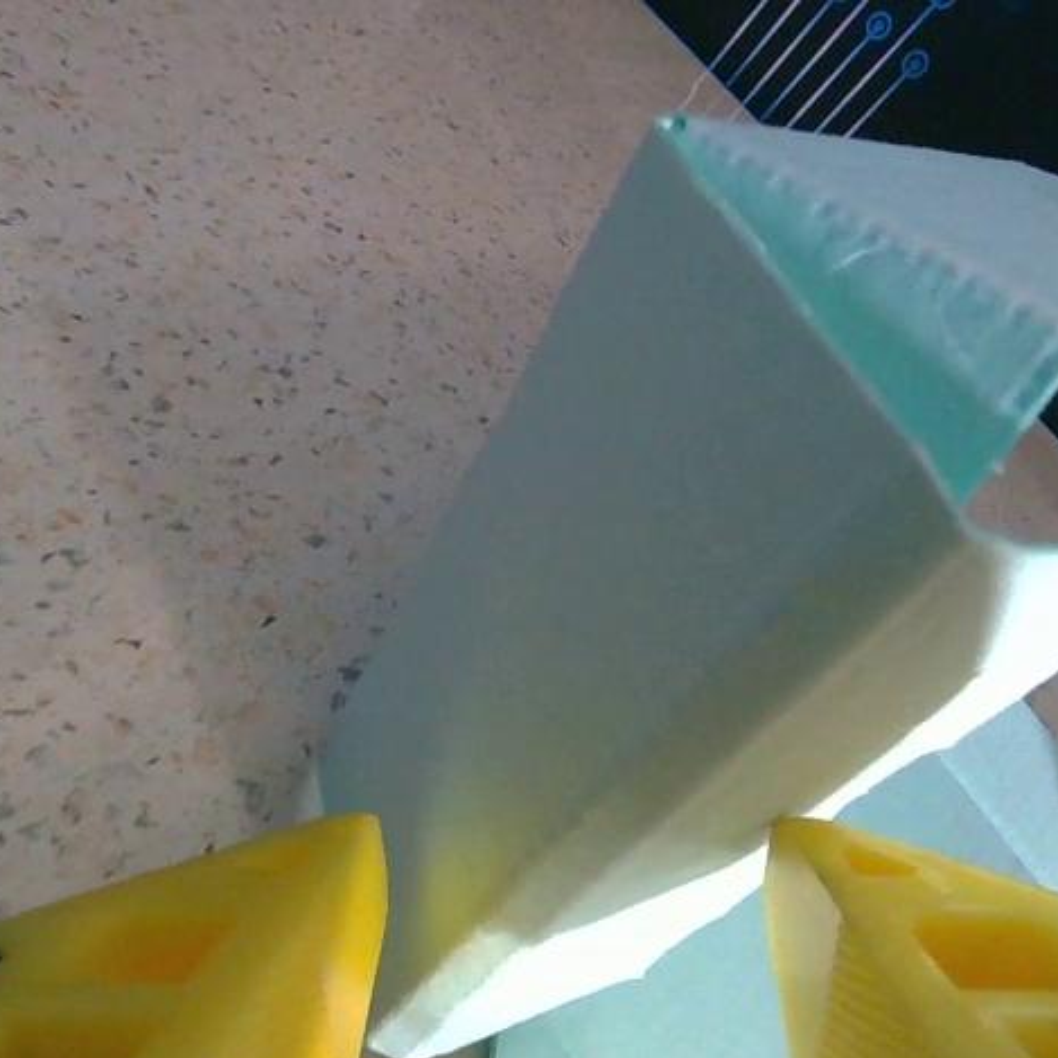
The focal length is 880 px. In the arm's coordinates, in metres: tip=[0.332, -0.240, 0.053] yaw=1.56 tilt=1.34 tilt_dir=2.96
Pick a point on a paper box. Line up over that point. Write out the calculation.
Paper box: pixel (698, 519)
Going straight down, the gripper lands at: (573, 862)
Error right in the picture ≈ -0.015 m (measured parallel to the ground, though from here the point appears right of the landing spot)
Error up in the picture ≈ 0.010 m
Picture right, in the arm's axes = (cos(yaw), sin(yaw)) = (cos(1.56), sin(1.56)) = (0.011, 1.000)
Picture up, in the arm's axes = (-sin(yaw), cos(yaw)) = (-1.000, 0.011)
Move = error right × picture right + error up × picture up = -0.015 × (0.011, 1.000) + 0.010 × (-1.000, 0.011) = (-0.010, -0.015) m
New position = tip + move = (0.332, -0.240) + (-0.010, -0.015) = (0.322, -0.255) m
Length of the move = √((-0.010)² + (-0.015)²) = 0.018 m
Lined up to begin with (within 0.02 m)? 0.018 < 0.02, so yes
